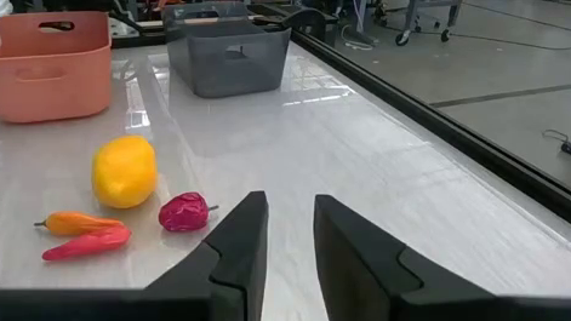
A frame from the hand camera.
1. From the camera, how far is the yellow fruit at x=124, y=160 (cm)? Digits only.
29.7
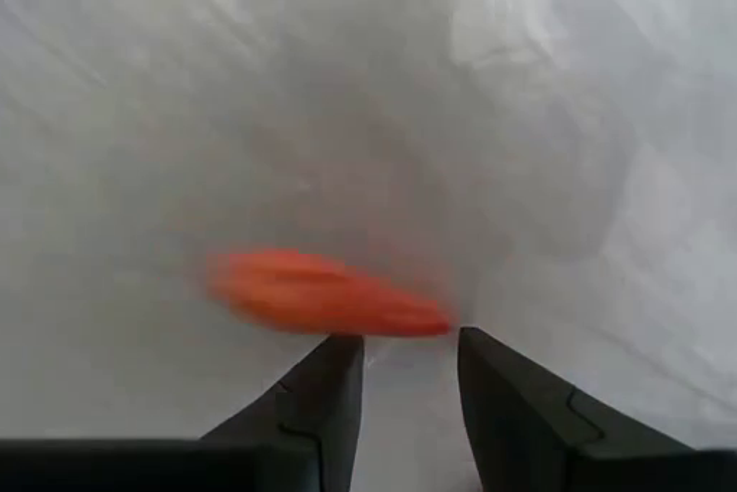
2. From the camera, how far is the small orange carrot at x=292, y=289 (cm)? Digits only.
10.4
